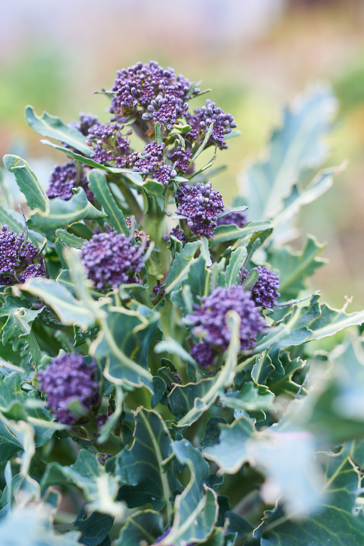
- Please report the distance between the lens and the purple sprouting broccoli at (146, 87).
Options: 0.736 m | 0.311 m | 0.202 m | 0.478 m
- 0.311 m
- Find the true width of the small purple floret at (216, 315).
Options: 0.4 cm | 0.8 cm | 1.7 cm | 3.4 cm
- 3.4 cm
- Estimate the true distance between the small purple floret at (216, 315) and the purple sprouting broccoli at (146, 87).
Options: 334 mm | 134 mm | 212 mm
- 134 mm
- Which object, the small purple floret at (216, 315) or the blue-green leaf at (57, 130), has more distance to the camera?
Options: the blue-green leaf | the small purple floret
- the blue-green leaf
